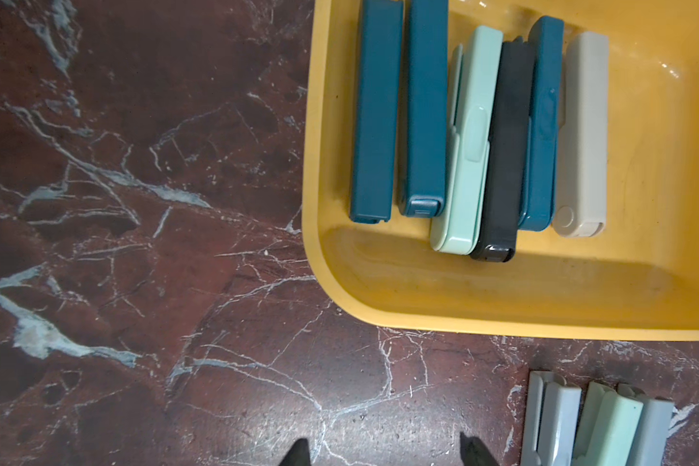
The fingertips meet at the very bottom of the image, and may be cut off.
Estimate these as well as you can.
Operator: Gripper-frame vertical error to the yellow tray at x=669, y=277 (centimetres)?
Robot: down: 6
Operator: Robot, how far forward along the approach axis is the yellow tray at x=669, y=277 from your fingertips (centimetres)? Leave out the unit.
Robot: 21
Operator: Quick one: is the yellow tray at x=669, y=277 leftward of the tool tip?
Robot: no
